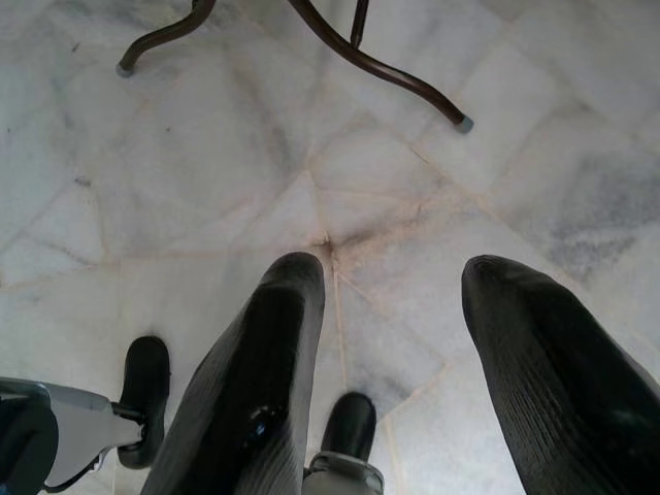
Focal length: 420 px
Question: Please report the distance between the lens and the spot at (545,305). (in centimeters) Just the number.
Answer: 6.8

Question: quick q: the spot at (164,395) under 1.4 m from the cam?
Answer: Yes

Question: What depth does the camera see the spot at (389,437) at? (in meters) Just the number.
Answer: 0.621

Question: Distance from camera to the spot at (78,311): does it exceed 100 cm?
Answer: No

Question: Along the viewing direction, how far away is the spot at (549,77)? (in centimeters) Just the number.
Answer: 74.1

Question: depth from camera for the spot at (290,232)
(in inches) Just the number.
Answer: 27.5

